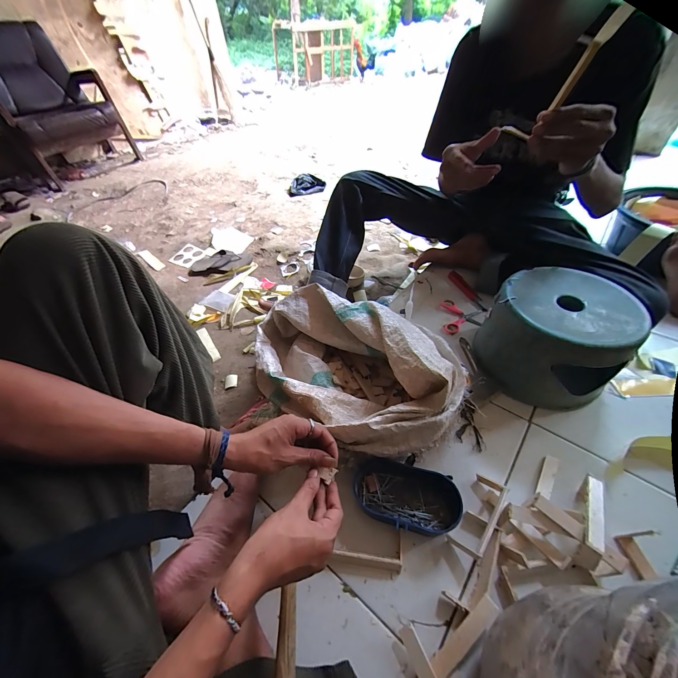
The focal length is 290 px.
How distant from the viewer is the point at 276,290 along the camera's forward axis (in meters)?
1.134

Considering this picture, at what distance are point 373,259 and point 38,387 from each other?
3.294ft

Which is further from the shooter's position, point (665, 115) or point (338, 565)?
point (665, 115)

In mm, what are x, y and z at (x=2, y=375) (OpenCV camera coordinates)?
(-299, 32, 258)

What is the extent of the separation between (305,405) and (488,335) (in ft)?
1.284

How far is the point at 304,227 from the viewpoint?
4.413ft

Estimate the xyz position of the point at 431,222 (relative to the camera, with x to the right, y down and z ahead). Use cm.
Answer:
(27.3, -34.4, 85.6)

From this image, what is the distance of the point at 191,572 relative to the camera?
0.365 m

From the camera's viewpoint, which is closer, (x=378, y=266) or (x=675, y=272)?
(x=675, y=272)

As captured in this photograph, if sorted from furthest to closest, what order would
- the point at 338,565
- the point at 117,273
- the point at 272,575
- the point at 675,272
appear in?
the point at 675,272 > the point at 338,565 > the point at 117,273 > the point at 272,575

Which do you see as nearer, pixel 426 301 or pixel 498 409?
pixel 498 409

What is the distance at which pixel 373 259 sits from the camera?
112.0 cm

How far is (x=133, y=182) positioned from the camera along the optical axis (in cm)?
194.6

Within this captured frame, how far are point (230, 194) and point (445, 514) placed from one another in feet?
6.069

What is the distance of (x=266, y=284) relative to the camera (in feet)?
3.817

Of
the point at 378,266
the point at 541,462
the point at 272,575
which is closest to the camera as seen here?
the point at 272,575

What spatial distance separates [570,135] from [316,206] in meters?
1.176

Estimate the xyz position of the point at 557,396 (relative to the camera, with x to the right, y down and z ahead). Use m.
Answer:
(0.396, 0.104, 0.528)

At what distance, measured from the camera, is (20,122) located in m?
1.668

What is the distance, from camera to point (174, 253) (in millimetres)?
1344

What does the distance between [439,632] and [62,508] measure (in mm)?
450

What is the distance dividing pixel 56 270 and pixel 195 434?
22.5 cm

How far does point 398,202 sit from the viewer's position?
2.768 feet
